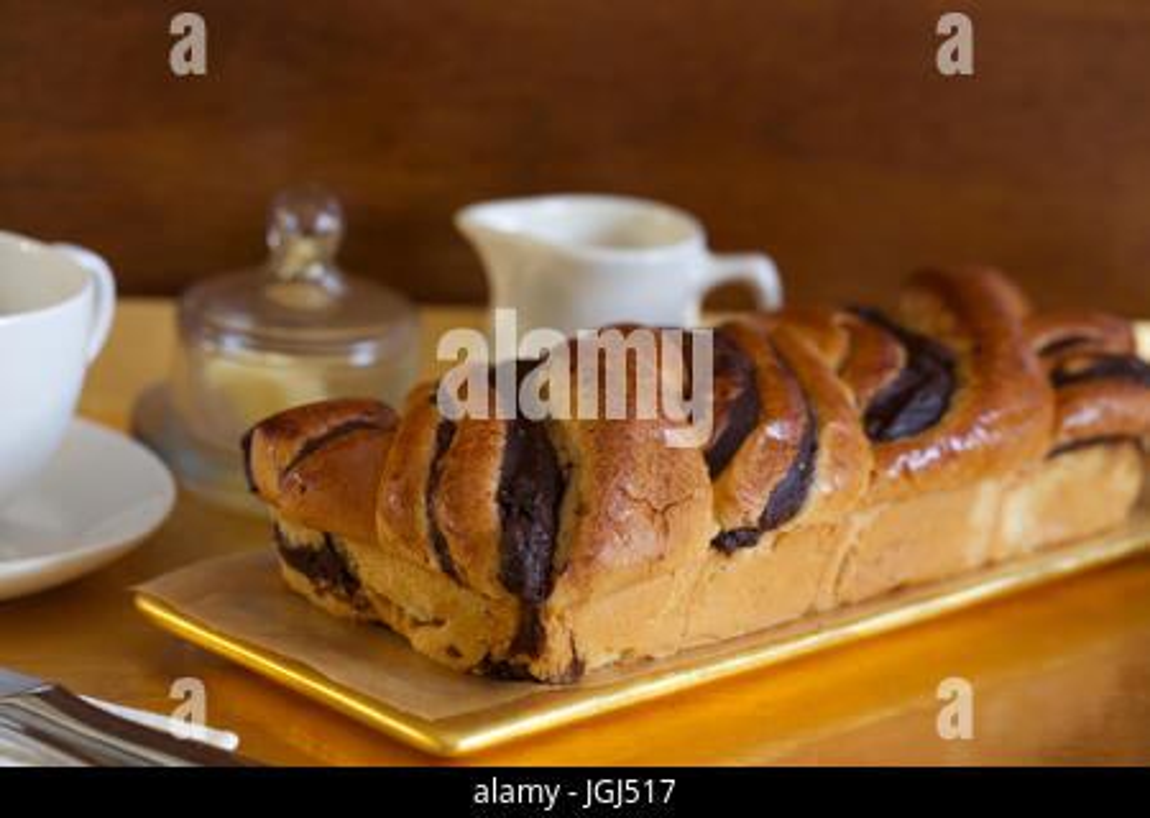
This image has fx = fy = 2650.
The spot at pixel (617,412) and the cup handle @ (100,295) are 18.2 centimetres apart.
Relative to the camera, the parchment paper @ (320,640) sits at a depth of 77.2 centimetres.
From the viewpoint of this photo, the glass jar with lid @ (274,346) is 90.1 centimetres away.
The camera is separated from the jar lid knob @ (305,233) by 92.3 centimetres.
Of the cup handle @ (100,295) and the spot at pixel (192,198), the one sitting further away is the spot at pixel (192,198).
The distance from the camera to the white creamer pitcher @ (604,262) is 94.2 centimetres.
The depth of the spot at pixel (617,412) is 76.5 centimetres.
